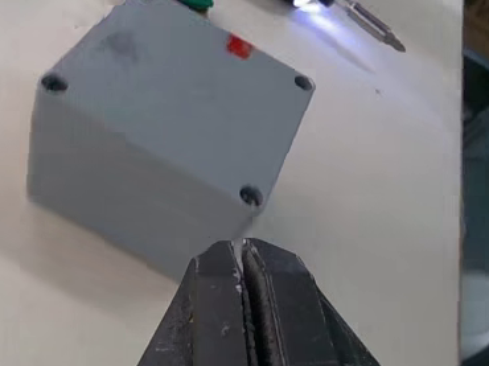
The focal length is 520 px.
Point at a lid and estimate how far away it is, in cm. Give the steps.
Pixel: (176, 52)
Opposite edges: (87, 34), (285, 154)
Apparent size = √((285 - 87)² + (154 - 34)²) = 232 px
Actual size ≈ 7.5 cm
Depth = focal length · actual size / apparent size = 520 · 7.5 / 232 = 16.8 cm
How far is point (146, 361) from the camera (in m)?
0.07
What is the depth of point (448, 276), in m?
0.25
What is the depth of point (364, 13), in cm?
34.6
